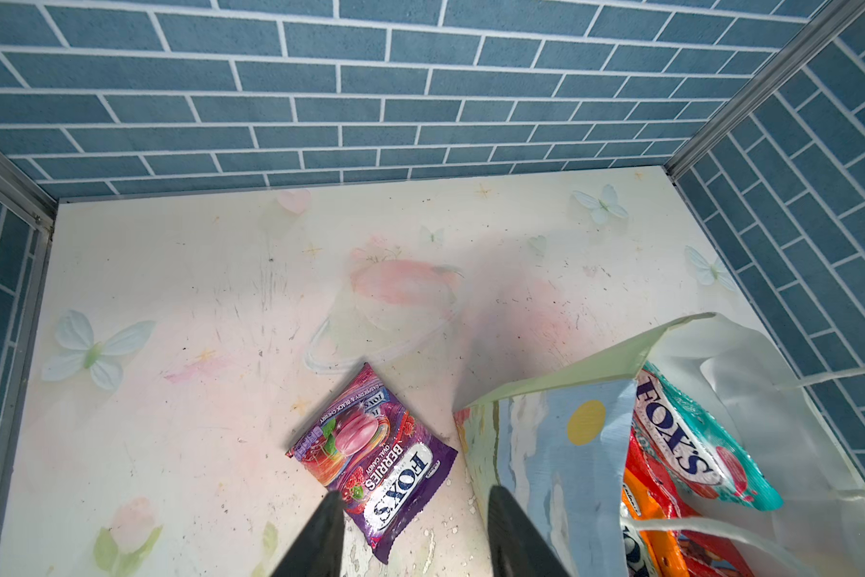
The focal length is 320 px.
Operator: If a scanner moves across this frame right to left, which of the purple pack at pixel (371, 453) or the teal pack at pixel (679, 431) gets scanned earlier?
Robot: the teal pack
Operator: If I want to set a napkin beside the teal pack at pixel (679, 431) on the side facing the purple pack at pixel (371, 453), which side of the teal pack at pixel (679, 431) is that in the image, left or right?
Robot: left
Operator: In the camera view, which side of the orange pack at pixel (663, 554), left or right, faces away from the gripper?
Robot: right
